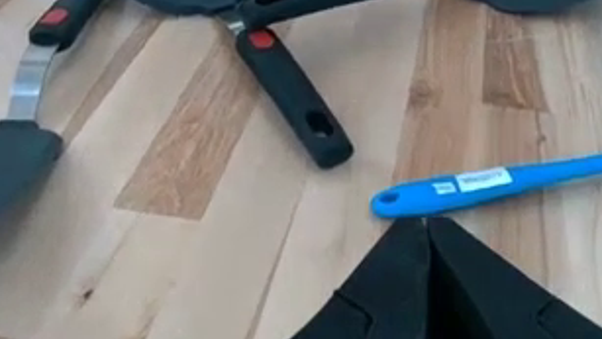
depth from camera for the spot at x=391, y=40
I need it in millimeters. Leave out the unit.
418
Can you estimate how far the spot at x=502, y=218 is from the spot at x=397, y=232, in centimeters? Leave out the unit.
22.6
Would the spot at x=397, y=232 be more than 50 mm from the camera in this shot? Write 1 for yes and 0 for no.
1
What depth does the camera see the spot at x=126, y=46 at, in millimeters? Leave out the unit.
428
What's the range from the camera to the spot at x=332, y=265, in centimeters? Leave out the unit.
29.1
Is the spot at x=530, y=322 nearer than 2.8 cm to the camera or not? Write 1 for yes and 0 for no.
0
